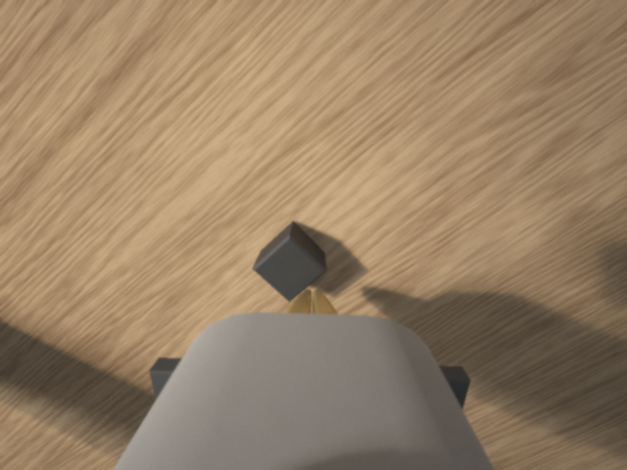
What is the Euclidean distance from the gripper fingertips to the block at pixel (291,261), in millimetres? Number only.
=> 19
How far left or right of the fingertips is the point at (72,304), in millimetres? Number only. Count right as positive.
=> -153
Tell me whether the point at (197,65) is left or right of the end effector.
=> left
How far must I translate sideways so my jaws align with the point at (144,358), in millimetres? Number only. Count right as positive.
=> -117
